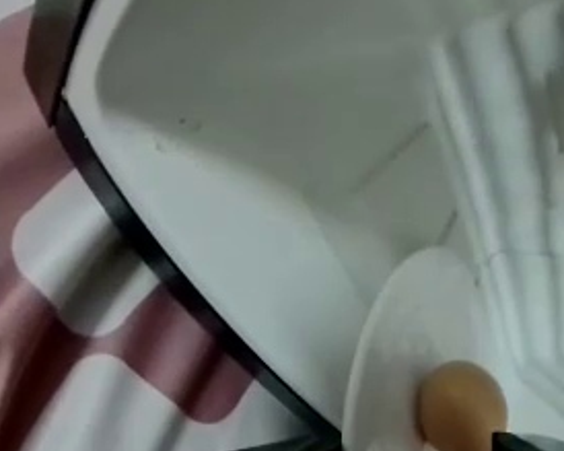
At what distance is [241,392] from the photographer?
0.438 feet

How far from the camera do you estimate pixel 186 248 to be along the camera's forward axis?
0.09 m

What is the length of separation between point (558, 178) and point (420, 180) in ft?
0.39

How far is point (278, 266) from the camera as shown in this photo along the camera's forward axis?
0.320 ft

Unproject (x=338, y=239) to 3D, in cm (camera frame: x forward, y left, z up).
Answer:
(11.4, -2.0, -0.5)

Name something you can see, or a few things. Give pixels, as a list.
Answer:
- white plate [394,384]
- brown egg [462,408]

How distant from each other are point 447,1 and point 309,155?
0.467 ft

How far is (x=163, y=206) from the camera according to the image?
0.270 feet

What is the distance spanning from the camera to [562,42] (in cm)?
12.9

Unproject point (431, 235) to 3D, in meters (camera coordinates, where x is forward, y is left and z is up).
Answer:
(0.162, -0.082, -0.004)

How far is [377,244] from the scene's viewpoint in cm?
12.8

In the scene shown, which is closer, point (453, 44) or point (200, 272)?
point (200, 272)

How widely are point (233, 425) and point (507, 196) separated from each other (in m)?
0.24

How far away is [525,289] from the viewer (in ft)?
0.72

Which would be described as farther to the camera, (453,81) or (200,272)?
(453,81)

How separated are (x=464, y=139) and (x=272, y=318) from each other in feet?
0.64

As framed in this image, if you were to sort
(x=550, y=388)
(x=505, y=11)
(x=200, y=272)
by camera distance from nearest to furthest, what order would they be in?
(x=200, y=272) < (x=505, y=11) < (x=550, y=388)

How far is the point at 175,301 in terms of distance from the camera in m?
0.12
